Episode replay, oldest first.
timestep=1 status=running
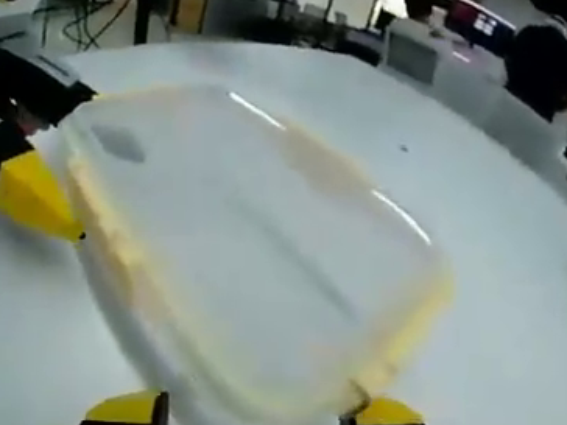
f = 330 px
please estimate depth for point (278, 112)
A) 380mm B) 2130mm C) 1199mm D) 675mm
A)
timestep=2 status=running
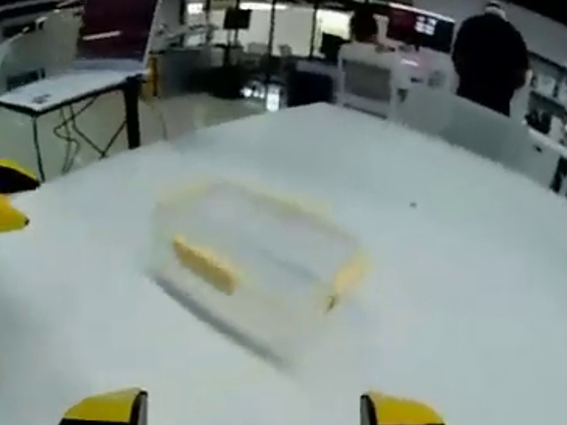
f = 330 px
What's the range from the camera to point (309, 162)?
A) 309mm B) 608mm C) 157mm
B)
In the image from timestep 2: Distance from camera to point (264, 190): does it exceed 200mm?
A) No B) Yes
B)
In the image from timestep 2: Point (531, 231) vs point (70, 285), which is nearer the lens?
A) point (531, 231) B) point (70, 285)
B)
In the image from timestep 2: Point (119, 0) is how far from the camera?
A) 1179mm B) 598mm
B)
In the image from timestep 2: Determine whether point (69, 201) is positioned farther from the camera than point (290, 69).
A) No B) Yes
A)
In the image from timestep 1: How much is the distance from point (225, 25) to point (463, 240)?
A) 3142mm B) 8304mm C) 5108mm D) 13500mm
C)
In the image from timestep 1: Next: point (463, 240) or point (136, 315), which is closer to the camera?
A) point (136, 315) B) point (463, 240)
A)
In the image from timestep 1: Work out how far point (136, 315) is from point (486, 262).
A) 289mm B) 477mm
A)
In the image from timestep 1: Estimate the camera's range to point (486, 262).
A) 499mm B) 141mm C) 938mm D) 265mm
D)
